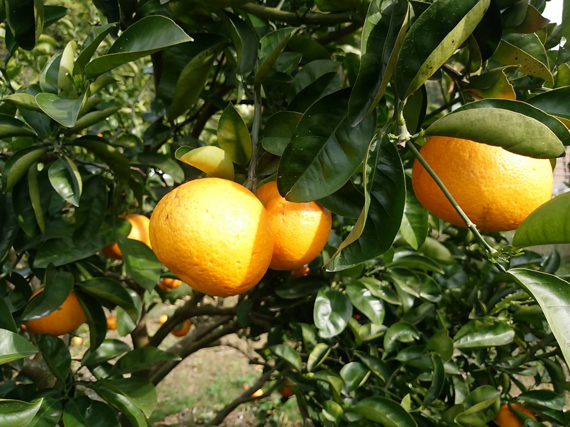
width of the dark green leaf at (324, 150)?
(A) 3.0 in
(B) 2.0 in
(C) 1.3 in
(B)

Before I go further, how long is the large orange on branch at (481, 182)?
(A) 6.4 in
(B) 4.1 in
(B)

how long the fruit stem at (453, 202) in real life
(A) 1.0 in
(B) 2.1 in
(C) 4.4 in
(C)

